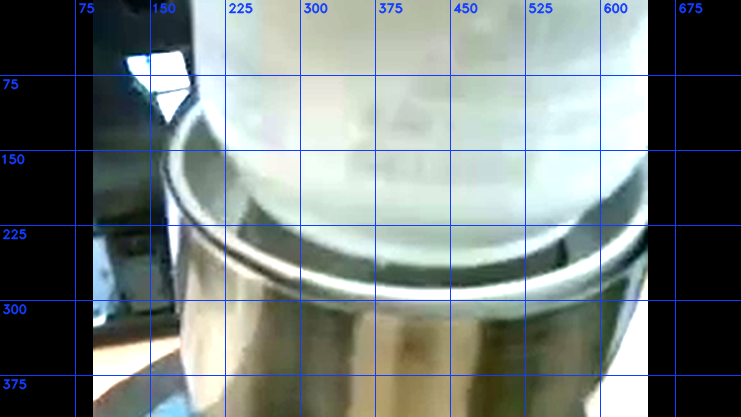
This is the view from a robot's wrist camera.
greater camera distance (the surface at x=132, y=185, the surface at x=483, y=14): surface at x=132, y=185
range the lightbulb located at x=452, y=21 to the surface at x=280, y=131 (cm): 1.4
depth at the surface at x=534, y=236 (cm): 6.1
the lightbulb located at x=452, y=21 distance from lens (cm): 4.9
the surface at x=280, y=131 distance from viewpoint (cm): 5.7
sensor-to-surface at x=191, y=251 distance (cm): 6.4
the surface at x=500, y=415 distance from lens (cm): 6.4
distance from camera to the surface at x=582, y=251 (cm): 6.3
